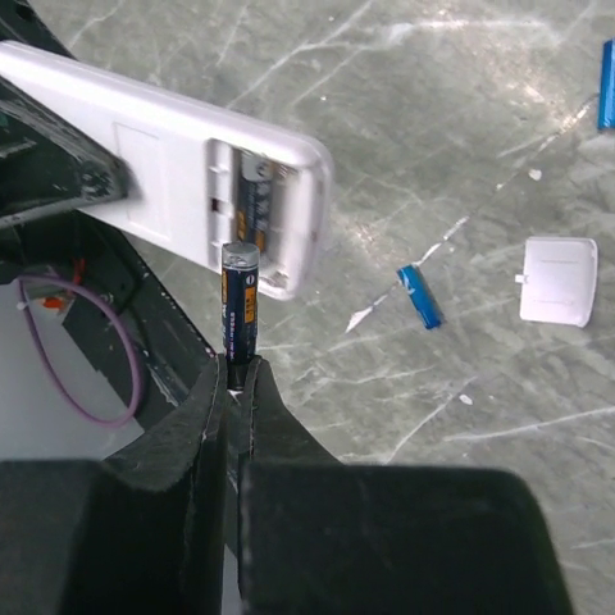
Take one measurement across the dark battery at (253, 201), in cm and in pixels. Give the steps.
Physical size ≈ 1.0 cm
Edges: (237, 200), (270, 203)
Size in the image = √((270 - 237)² + (203 - 200)²) = 33 px
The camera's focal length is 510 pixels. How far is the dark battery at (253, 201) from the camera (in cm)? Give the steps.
Distance from the camera = focal length · physical size / size in the image = 510 · 1.0 / 33 = 15.5 cm
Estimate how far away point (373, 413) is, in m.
0.358
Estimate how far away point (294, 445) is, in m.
0.082
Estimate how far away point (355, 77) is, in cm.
32.8
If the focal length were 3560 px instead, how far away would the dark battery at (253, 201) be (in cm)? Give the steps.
Distance from the camera = focal length · physical size / size in the image = 3560 · 1.0 / 33 = 107.9 cm
